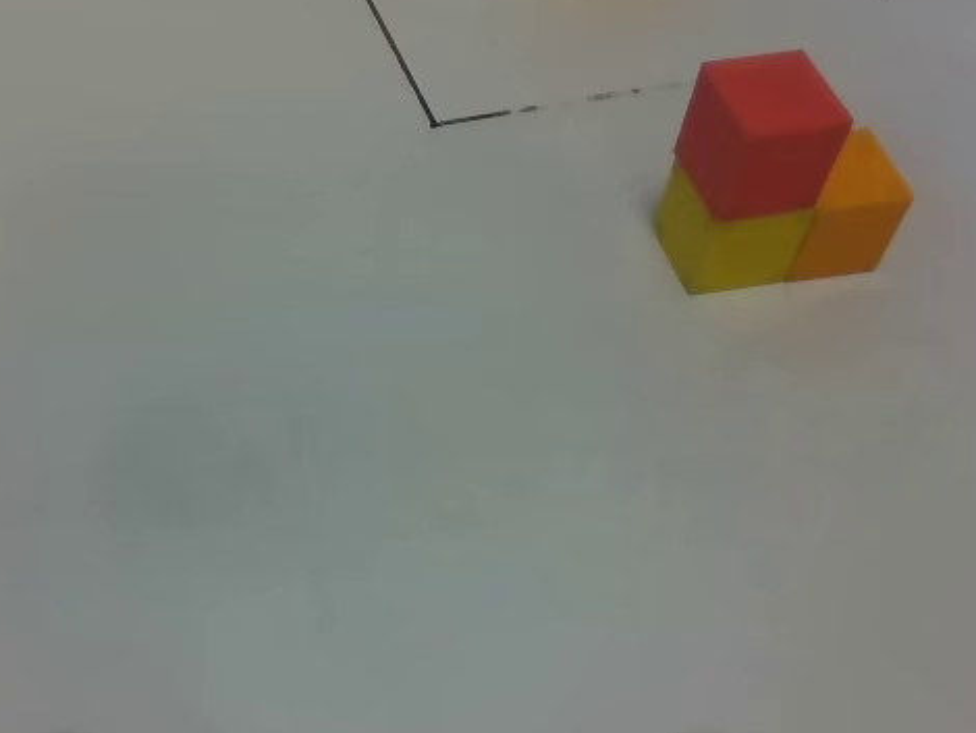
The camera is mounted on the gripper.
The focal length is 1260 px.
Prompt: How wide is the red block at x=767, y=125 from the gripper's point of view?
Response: 6.5cm

